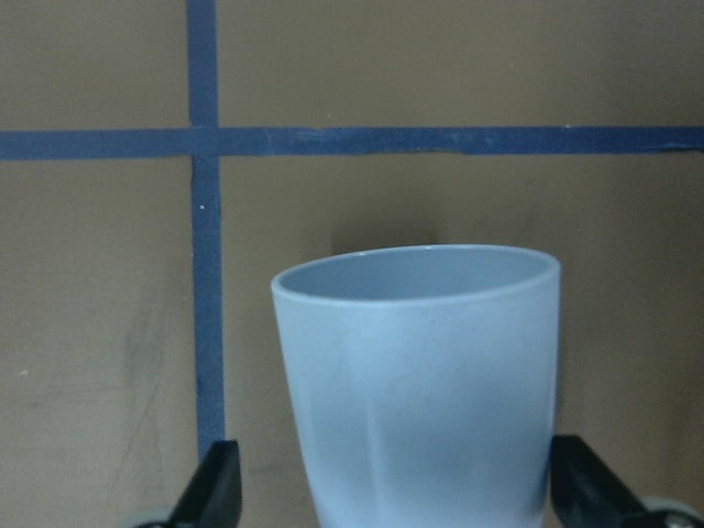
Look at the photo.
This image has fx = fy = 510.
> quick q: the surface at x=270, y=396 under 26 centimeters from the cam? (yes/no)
Yes
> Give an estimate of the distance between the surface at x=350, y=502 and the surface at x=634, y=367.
About 12.2 centimeters
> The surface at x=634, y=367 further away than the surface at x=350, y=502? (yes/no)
Yes
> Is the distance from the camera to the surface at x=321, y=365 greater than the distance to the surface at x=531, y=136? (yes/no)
No
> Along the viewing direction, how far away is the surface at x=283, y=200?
About 18.1 centimeters
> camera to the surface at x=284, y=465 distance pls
About 18.8 centimeters
